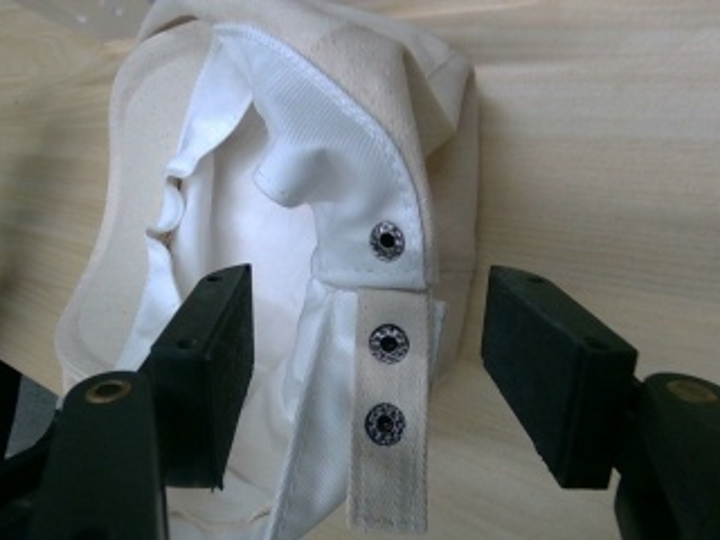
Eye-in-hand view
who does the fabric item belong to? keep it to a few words can't tell from the photo
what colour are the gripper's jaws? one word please black
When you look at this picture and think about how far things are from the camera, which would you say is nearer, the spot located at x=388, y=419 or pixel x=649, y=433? pixel x=649, y=433
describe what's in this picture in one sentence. a cream and white fabric cap with a strap and round metal snaps lies on a light wooden surface between two dark gripper jaws.
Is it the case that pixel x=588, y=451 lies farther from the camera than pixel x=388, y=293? No.
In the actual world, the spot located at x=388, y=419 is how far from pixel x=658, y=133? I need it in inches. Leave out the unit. 5
